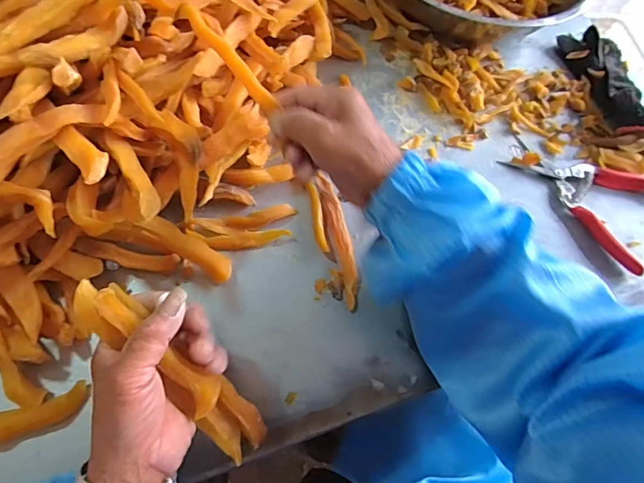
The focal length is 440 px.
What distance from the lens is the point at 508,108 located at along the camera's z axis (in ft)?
1.799

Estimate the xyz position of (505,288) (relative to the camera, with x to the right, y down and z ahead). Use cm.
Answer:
(12.5, 3.1, 31.5)

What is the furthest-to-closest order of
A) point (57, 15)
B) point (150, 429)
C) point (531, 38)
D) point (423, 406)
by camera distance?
point (531, 38) → point (423, 406) → point (57, 15) → point (150, 429)

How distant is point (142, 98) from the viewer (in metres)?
0.345

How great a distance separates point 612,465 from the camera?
26.0 centimetres

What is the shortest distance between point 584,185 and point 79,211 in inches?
20.68

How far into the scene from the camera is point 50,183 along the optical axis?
367 millimetres

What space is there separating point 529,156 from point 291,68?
292mm

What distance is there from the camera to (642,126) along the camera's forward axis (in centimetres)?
52.5

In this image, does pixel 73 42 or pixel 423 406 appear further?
pixel 423 406

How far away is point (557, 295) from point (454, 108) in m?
0.300

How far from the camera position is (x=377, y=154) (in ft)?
1.036

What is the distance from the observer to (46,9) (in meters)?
0.325

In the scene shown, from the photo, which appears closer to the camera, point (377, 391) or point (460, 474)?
point (377, 391)

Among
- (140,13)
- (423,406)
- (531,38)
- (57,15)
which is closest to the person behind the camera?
(57,15)

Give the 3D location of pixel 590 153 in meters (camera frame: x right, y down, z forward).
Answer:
(0.317, -0.108, 0.536)

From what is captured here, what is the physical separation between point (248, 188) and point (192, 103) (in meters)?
0.103

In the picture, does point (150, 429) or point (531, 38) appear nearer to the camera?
point (150, 429)

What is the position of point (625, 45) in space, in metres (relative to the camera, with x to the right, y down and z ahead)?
(0.640, -0.420, 0.937)

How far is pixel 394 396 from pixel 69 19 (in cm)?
43.3

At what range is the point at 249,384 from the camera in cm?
39.9

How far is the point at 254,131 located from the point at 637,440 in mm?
351

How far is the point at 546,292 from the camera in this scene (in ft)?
0.995
